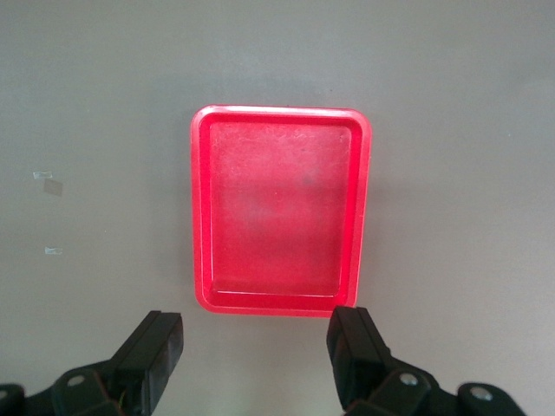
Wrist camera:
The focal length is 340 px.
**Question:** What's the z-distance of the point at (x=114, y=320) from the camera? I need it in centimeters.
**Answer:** It's about 59.9 centimeters away.

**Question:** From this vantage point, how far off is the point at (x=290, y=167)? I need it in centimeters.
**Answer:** Looks like 52.6 centimeters.

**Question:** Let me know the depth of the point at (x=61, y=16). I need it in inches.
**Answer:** 19.2 inches.

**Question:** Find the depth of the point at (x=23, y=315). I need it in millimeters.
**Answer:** 602 millimeters from the camera.

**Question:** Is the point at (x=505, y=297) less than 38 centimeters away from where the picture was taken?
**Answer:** No.

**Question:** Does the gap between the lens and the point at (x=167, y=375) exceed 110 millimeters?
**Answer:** Yes.

